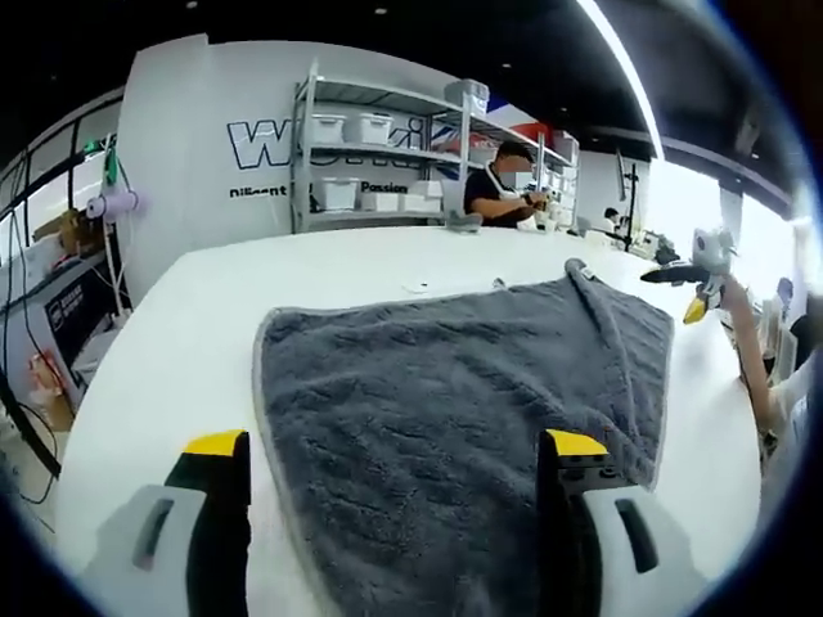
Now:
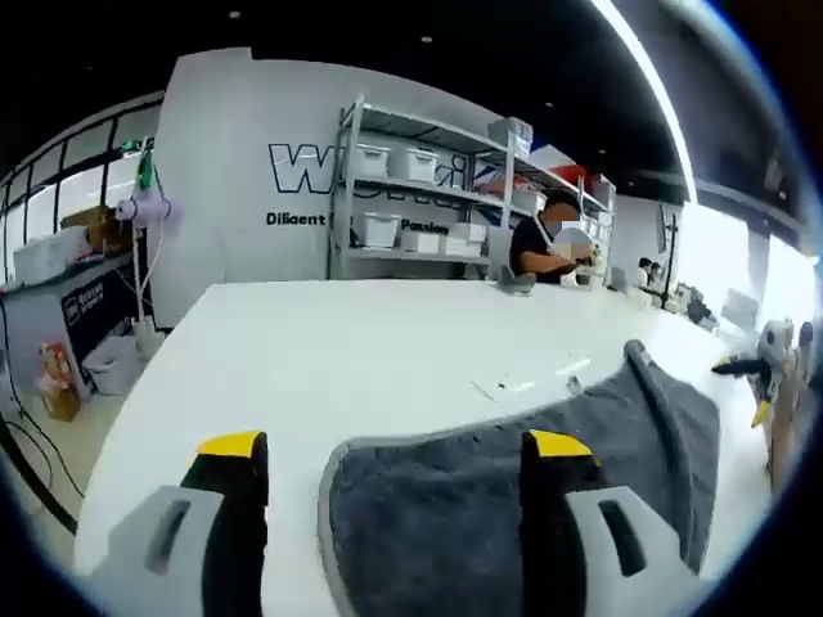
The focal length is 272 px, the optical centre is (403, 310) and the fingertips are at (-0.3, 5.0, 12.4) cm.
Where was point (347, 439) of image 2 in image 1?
[277, 307]
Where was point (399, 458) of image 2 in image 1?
[321, 323]
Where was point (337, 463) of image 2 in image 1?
[269, 320]
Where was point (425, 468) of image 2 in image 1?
[340, 326]
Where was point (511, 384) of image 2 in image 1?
[434, 284]
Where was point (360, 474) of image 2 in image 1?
[289, 329]
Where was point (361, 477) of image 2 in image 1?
[290, 332]
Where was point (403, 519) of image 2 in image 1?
[316, 356]
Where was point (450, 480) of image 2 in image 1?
[359, 330]
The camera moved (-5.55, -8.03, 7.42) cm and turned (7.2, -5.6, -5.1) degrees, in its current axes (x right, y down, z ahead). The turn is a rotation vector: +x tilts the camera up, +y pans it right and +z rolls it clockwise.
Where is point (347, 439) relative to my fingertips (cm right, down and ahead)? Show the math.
In image 1: (277, 307)
Lens distortion: too large to triangulate
Depth: about 22.6 cm
Right of the camera: about -5.2 cm
Down from the camera: about 11.8 cm
Offset = (right, down, depth) - fingertips = (-5.2, 11.8, 22.6) - (-0.3, 5.0, 12.4) = (-4.9, 6.8, 10.2) cm
Between the fingers? no
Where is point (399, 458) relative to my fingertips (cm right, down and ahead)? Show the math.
In image 1: (321, 323)
Lens distortion: too large to triangulate
Depth: about 19.2 cm
Right of the camera: about -0.4 cm
Down from the camera: about 11.6 cm
Offset = (right, down, depth) - fingertips = (-0.4, 11.6, 19.2) - (-0.3, 5.0, 12.4) = (-0.1, 6.6, 6.8) cm
Between the fingers? no
